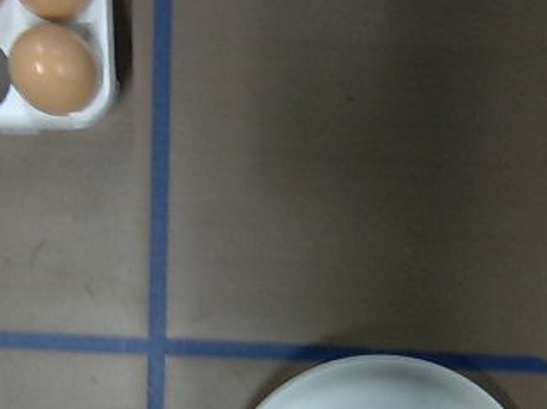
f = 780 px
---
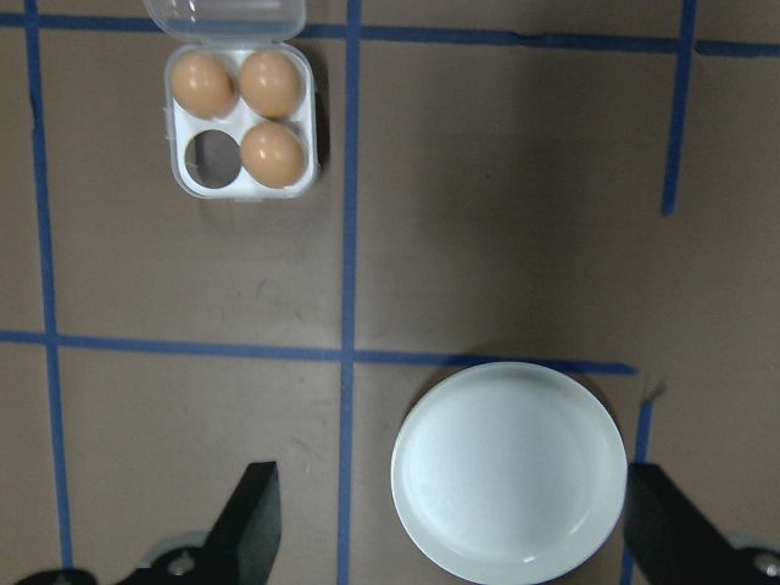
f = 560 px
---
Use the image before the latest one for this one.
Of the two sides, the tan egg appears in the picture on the left.
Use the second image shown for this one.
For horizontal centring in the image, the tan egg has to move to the right.
